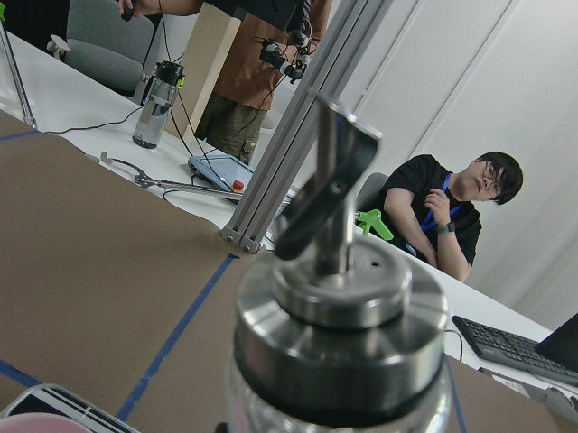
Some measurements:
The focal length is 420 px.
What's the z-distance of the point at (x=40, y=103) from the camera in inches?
Around 41.4 inches
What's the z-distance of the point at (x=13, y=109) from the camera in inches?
Around 36.9 inches
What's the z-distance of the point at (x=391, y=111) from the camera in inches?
Around 95.1 inches
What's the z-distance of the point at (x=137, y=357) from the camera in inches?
Around 16.6 inches
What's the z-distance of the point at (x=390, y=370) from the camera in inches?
Around 6.4 inches
